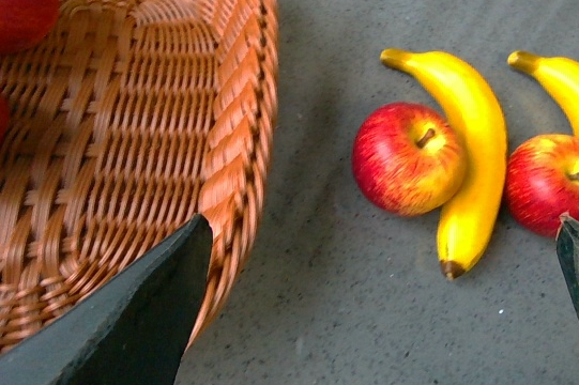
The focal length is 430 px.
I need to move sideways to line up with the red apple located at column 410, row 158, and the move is 3 centimeters to the right.
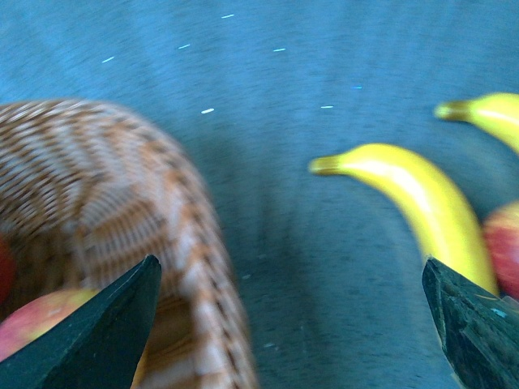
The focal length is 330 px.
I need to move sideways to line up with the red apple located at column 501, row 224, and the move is 16 centimeters to the right.
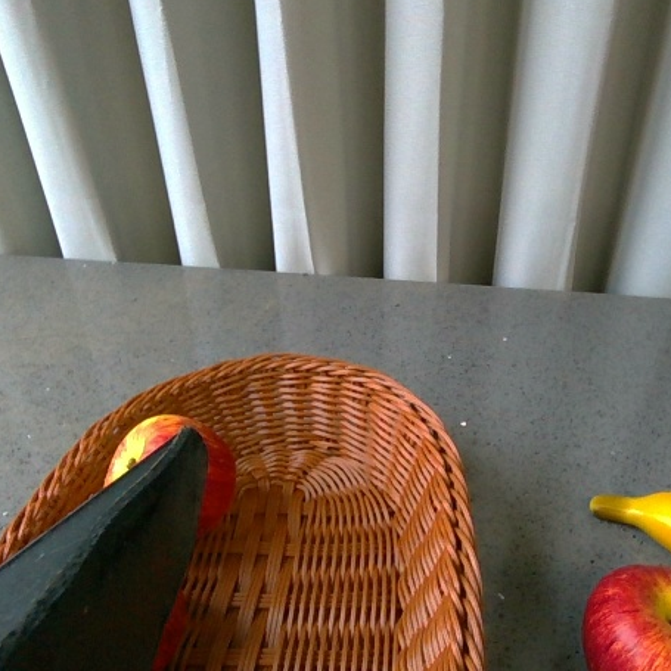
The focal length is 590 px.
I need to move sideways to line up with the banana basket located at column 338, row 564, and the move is 4 centimeters to the left.
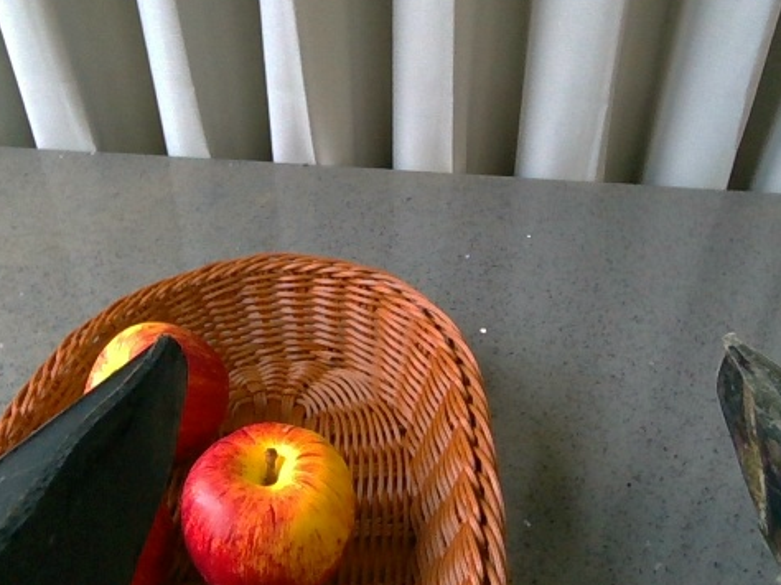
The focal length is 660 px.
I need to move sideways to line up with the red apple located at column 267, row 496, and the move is 6 centimeters to the left.
